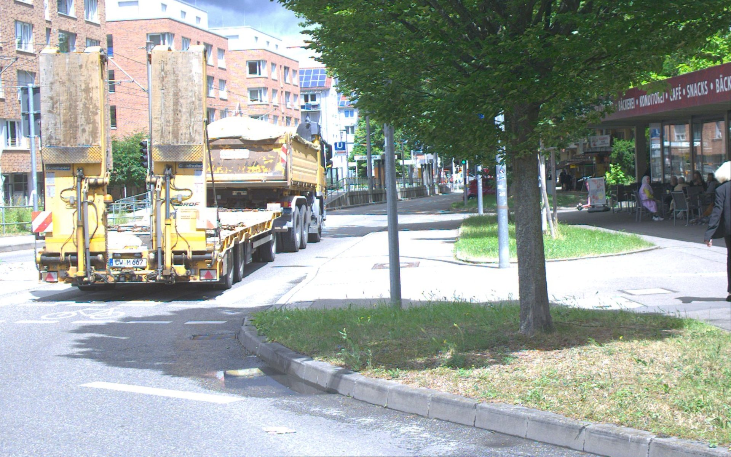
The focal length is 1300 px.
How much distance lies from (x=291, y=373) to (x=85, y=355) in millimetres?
2526

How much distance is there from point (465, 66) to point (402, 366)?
238 centimetres

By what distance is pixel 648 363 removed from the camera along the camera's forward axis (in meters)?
9.75

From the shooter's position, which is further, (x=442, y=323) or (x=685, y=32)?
(x=442, y=323)

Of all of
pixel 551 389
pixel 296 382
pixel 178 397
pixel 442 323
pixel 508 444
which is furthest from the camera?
pixel 442 323

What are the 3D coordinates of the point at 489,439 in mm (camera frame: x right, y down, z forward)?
(795, 1344, 8198)

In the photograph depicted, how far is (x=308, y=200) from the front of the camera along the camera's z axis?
31.7 meters

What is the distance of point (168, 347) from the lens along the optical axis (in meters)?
13.3

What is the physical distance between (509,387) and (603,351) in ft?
4.85

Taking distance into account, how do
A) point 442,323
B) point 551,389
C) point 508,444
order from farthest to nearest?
point 442,323 > point 551,389 > point 508,444

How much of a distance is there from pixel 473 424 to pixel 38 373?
479 centimetres

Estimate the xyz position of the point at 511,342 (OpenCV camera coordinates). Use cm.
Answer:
(122, 97, 1073)

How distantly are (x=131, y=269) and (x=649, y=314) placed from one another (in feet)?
24.5

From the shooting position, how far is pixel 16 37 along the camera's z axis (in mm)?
71126

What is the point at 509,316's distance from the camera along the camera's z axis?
45.5ft

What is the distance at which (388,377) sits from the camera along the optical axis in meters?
9.86

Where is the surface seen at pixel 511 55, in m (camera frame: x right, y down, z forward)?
(1.09, -1.23, 9.59)

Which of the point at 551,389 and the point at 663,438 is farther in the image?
the point at 551,389

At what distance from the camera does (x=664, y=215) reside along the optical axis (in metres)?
38.6

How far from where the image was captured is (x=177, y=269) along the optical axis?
1766 centimetres

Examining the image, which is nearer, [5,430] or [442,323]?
[5,430]

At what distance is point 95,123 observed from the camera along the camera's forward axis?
57.5 feet

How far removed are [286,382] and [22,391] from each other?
86.2 inches
